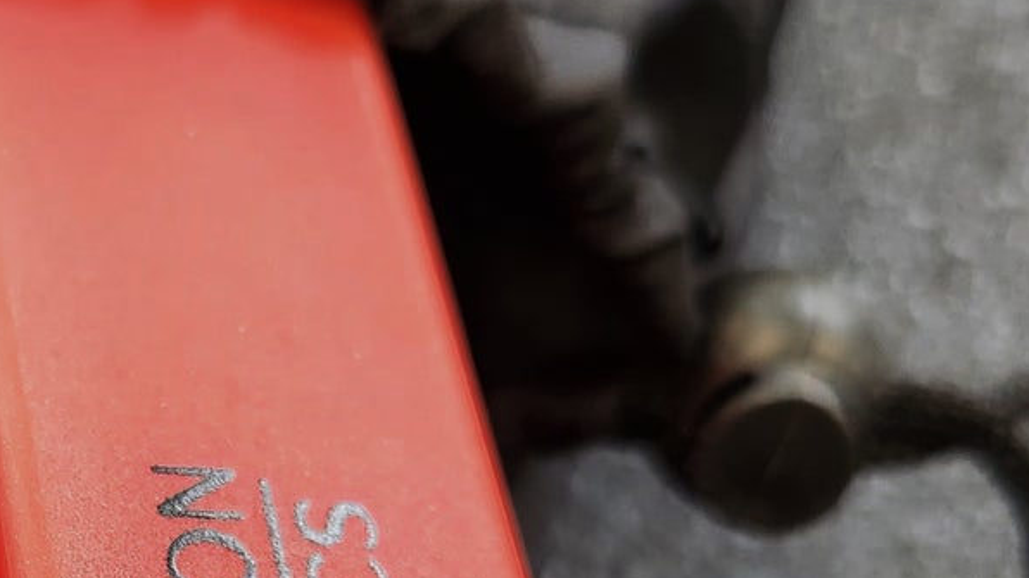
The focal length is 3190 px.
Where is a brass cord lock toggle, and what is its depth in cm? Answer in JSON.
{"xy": [779, 399], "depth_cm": 22.2}
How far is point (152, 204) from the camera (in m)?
0.195
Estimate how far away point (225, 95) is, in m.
0.202
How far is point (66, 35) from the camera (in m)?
0.201
